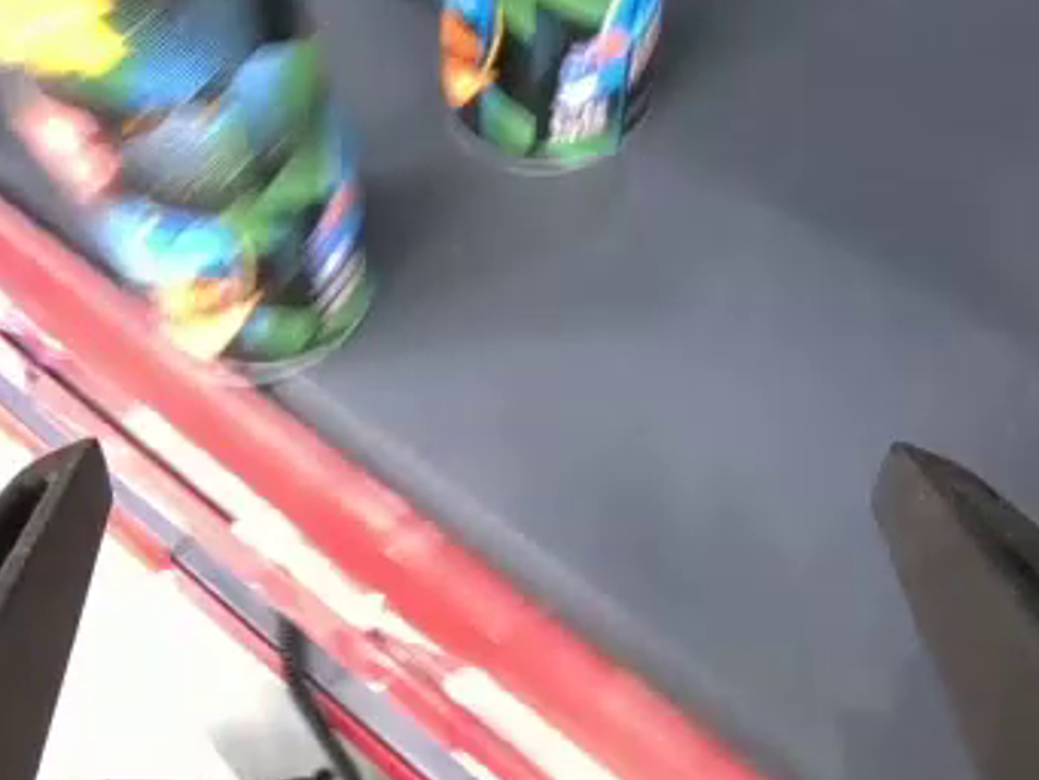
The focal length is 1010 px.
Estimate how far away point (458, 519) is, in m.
0.271
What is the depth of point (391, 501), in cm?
27.8
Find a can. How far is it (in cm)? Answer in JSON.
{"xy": [553, 22], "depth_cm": 25.7}
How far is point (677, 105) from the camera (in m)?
0.315
